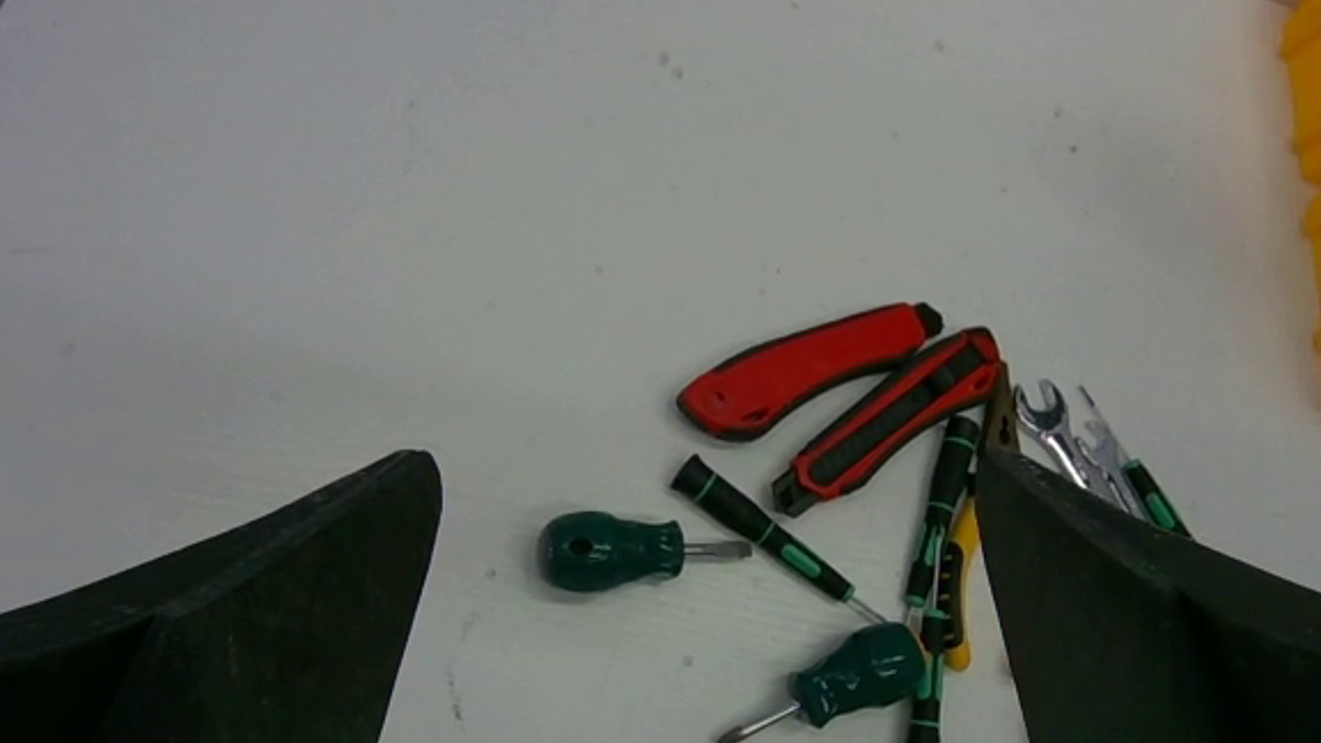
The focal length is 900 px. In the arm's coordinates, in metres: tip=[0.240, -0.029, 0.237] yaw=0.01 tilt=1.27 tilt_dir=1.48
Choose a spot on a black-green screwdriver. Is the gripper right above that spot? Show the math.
Black-green screwdriver: at (716, 496)
Going straight down, the gripper lands at: (554, 617)
Error right in the image ≈ 0.067 m
Error up in the image ≈ 0.053 m
Image right, in the arm's axes = (cos(yaw), sin(yaw)) = (cos(0.01), sin(0.01)) = (1.000, 0.010)
Image up, in the arm's axes = (-sin(yaw), cos(yaw)) = (-0.010, 1.000)
Move = error right × image right + error up × image up = 0.067 × (1.000, 0.010) + 0.053 × (-0.010, 1.000) = (0.066, 0.054) m
New position = tip + move = (0.240, -0.029) + (0.066, 0.054) = (0.306, 0.025) m
Length of the move = √(0.066² + 0.054²) = 0.085 m
Lined up (within 0.02 m)? 0.085 ≥ 0.02, so no
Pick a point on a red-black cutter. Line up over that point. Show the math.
Red-black cutter: at (950, 379)
Going straight down, the gripper lands at: (554, 617)
Error right in the image ≈ 0.189 m
Error up in the image ≈ 0.120 m
Image right, in the arm's axes = (cos(yaw), sin(yaw)) = (cos(0.01), sin(0.01)) = (1.000, 0.010)
Image up, in the arm's axes = (-sin(yaw), cos(yaw)) = (-0.010, 1.000)
Move = error right × image right + error up × image up = 0.189 × (1.000, 0.010) + 0.120 × (-0.010, 1.000) = (0.188, 0.122) m
New position = tip + move = (0.240, -0.029) + (0.188, 0.122) = (0.428, 0.093) m
Length of the move = √(0.188² + 0.122²) = 0.224 m
Lined up to begin with (within 0.02 m)? 0.224 ≥ 0.02, so no
